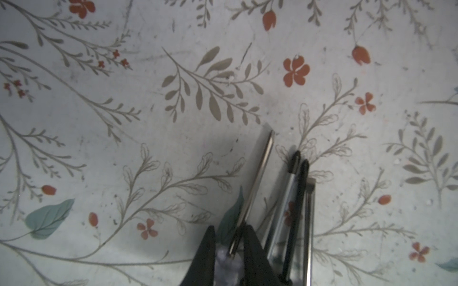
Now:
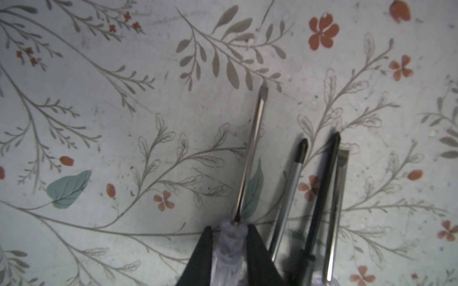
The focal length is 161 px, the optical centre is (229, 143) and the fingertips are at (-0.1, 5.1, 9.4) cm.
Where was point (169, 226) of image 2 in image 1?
[152, 255]
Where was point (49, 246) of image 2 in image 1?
[24, 280]
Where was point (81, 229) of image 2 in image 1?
[60, 261]
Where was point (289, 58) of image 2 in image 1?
[267, 93]
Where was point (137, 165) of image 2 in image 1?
[121, 194]
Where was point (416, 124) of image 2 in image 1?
[382, 153]
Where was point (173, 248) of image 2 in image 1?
[155, 278]
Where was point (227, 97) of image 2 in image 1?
[209, 128]
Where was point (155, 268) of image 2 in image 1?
out of view
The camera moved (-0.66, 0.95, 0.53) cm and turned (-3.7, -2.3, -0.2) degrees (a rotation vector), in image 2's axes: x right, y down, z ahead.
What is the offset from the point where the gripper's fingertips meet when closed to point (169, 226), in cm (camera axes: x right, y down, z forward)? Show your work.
In image 1: (152, 255)
Lens distortion: small, but non-square pixels can throw off triangulation
Depth by eye ≈ 9.9 cm
Right of the camera ≈ -3.7 cm
Down from the camera ≈ 4.8 cm
Offset = (right, down, depth) - fingertips = (-3.7, 4.8, 9.9) - (-0.1, 5.1, 9.4) = (-3.6, -0.3, 0.5) cm
Is that point where the fingertips would close? maybe
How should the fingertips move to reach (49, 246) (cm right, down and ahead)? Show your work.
In image 1: (24, 280)
Lens distortion: small, but non-square pixels can throw off triangulation
Depth by eye ≈ 10.3 cm
Right of the camera ≈ -11.6 cm
Down from the camera ≈ 6.2 cm
Offset = (right, down, depth) - fingertips = (-11.6, 6.2, 10.3) - (-0.1, 5.1, 9.4) = (-11.5, 1.1, 0.9) cm
Is that point where the fingertips would close? no
